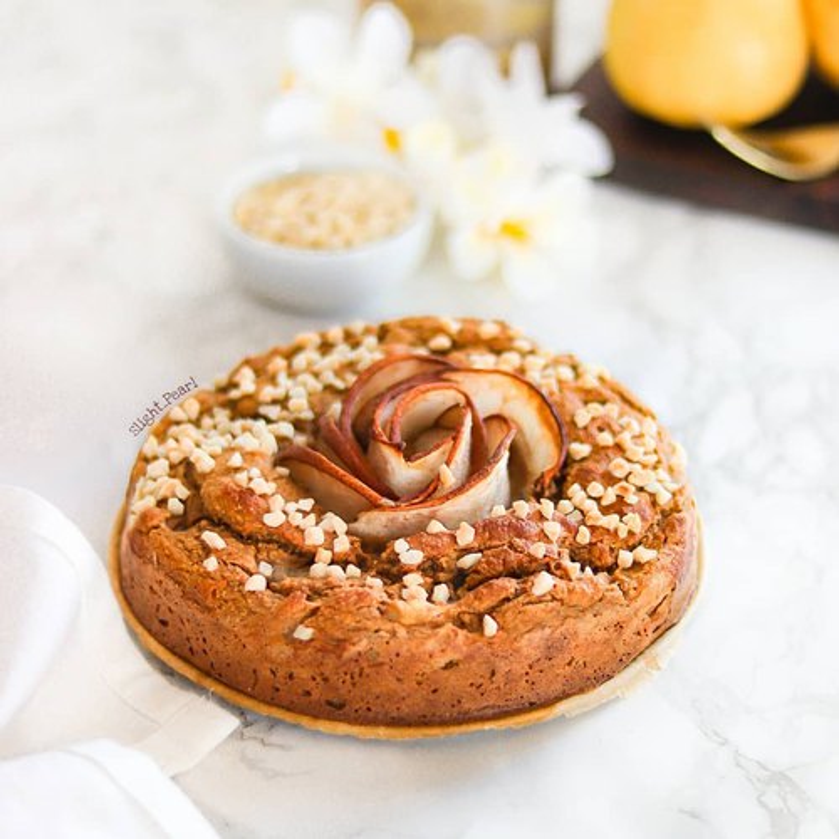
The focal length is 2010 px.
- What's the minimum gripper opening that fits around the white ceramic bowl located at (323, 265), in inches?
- 3.5 inches
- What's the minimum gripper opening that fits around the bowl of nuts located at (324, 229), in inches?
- 3.6 inches
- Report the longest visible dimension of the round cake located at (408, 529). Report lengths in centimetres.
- 19.8 centimetres
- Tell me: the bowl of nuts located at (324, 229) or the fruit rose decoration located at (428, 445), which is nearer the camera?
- The fruit rose decoration
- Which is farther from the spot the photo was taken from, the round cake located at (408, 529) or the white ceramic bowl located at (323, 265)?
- The white ceramic bowl
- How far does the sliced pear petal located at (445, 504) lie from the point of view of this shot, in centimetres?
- 69.1 centimetres
